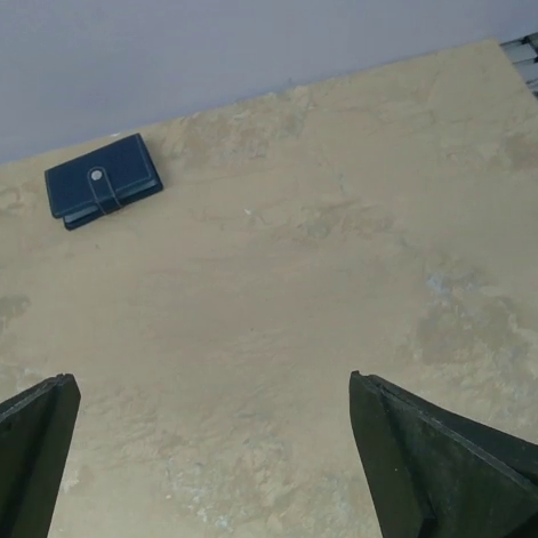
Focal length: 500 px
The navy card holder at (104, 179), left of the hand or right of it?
Left.
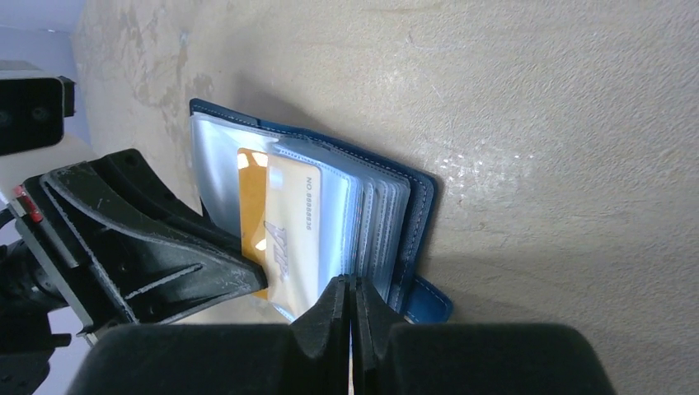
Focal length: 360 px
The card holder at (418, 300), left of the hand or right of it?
Right.
